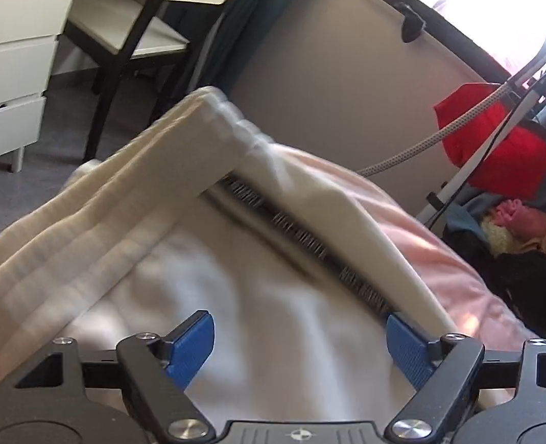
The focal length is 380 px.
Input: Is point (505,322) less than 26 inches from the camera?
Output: yes
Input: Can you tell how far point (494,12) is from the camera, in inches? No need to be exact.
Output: 46 inches
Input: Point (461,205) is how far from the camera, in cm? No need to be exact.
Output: 120 centimeters
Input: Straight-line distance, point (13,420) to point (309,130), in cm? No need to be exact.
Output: 157 centimeters
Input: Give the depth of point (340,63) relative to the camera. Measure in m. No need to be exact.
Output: 1.40 meters
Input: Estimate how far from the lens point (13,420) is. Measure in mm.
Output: 54 millimeters
